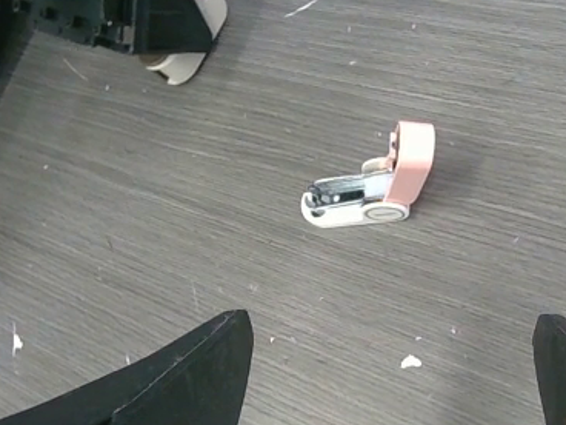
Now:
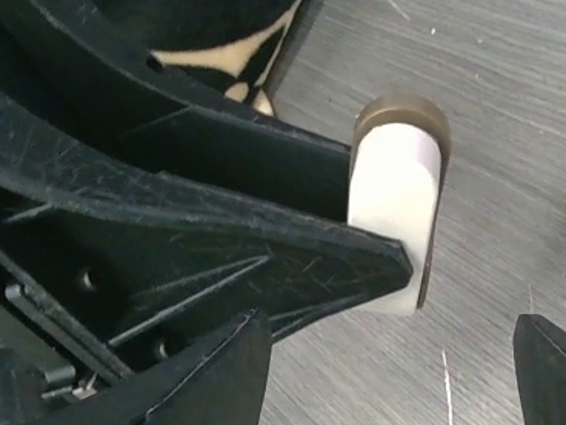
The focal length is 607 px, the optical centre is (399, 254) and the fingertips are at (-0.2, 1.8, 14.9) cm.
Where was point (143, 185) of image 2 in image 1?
out of view
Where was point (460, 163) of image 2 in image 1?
[133, 192]
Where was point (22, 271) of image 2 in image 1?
out of view
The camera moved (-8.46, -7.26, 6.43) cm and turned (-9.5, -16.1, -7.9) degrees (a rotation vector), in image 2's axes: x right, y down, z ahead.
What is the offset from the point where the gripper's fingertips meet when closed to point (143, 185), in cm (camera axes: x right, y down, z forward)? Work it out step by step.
Same point in image 1: out of view, so can't triangulate
Depth: about 14.0 cm
Right of the camera = (x - centre x) * depth / focal length = (143 - 399) * 14.0 / 607 = -5.9 cm
Down from the camera = (y - centre y) * depth / focal length = (185 - 254) * 14.0 / 607 = -1.6 cm
From the fingertips = (right, down, depth) - fingertips = (-5.9, -1.6, 14.0) - (-0.2, 1.8, 14.9) = (-5.7, -3.4, -0.9) cm
Would closing now pinch that exact spot? no
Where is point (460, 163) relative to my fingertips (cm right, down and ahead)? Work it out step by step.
Same point in image 1: (133, 192)
Lens distortion: small
Corrected for the turn = (133, 192) rotated by (9.5, 16.1, 7.9) degrees = (330, 73)
Disparity in x = 330 - 460 = -130 px
Pixels from centre = 330 - 399 = -69 px
Depth = (focal length * move right - pixels from centre * move ahead) / disparity = (607 * (-8.46) - (-69) * 6.43) / (-130) = (-5135.22 - (-443.67)) / (-130) = -4691.55 / (-130) = 36.1 cm
Right of the camera = (x - centre x) * depth / focal length = (460 - 399) * 36.1 / 607 = 3.6 cm
Down from the camera = (y - centre y) * depth / focal length = (163 - 254) * 36.1 / 607 = -5.4 cm
From the fingertips = (right, down, depth) - fingertips = (3.6, -5.4, 36.1) - (-0.2, 1.8, 14.9) = (3.8, -7.2, 21.2) cm
Would closing now pinch that exact spot? no
